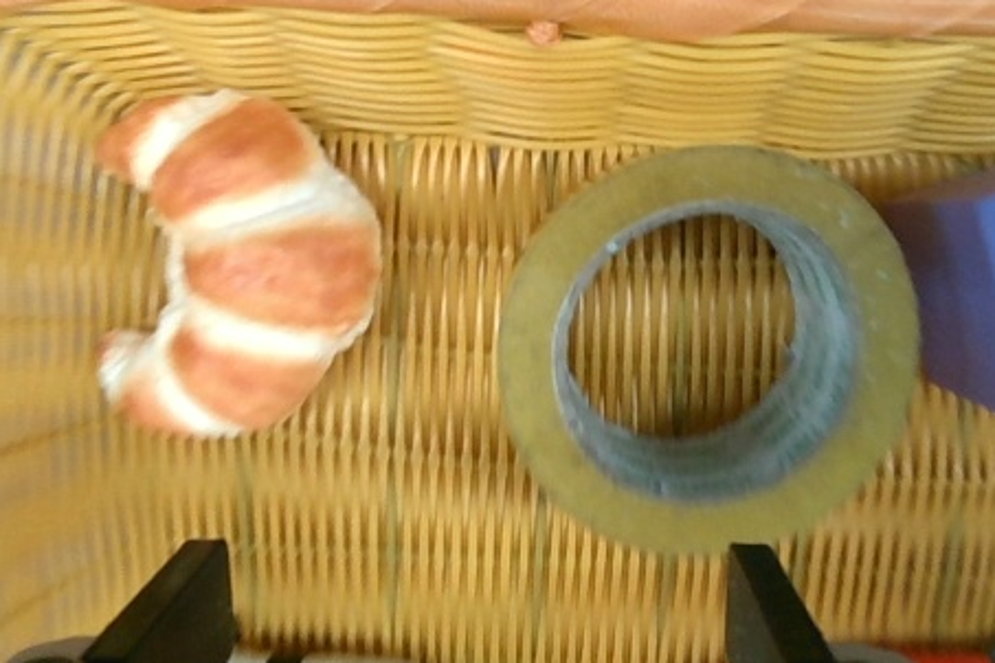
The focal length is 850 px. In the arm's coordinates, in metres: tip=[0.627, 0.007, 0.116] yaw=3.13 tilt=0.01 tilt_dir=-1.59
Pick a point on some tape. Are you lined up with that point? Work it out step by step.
Tape: at (706, 347)
Going straight down, the gripper lands at: (500, 437)
Error right in the picture ~ 0.068 m
Error up in the picture ~ 0.028 m
Picture right, in the arm's axes = (cos(yaw), sin(yaw)) = (cos(3.13), sin(3.13)) = (-1.000, 0.012)
Picture up, in the arm's axes = (-sin(yaw), cos(yaw)) = (-0.012, -1.000)
Move = error right * picture right + error up * picture up = 0.068 * (-1.000, 0.012) + 0.028 * (-0.012, -1.000) = (-0.068, -0.027) m
New position = tip + move = (0.627, 0.007) + (-0.068, -0.027) = (0.559, -0.020) m
Length of the move = sqrt((-0.068)**2 + (-0.027)**2) = 0.073 m
Lined up (within 0.02 m)? 0.073 >= 0.02, so no
